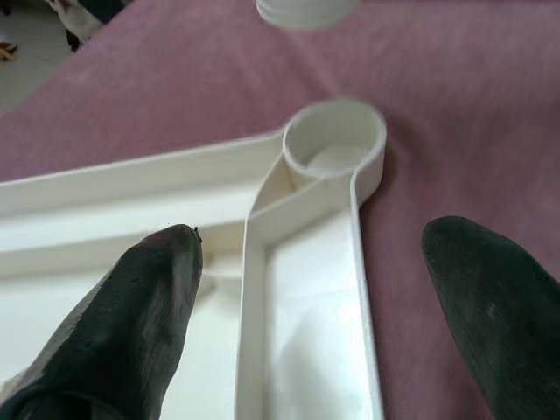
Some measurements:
the spot at [26, 150] distance from viewpoint (cm) ... 36.0
Distance (the spot at [372, 255], the spot at [242, 185]) (cm) ... 9.5
the spot at [235, 154] depth estimate (cm) ... 22.5
the spot at [308, 326] range from camera (cm) ... 16.4
range the spot at [235, 154] to the spot at [26, 150] (cm) ... 26.9
point-to-point distance the spot at [11, 129]–the spot at [247, 173] (cm) ... 32.2
depth of the spot at [242, 185] (cm) ... 23.1
farther target (the spot at [247, 173], the spot at [372, 255]) ... spot at [247, 173]
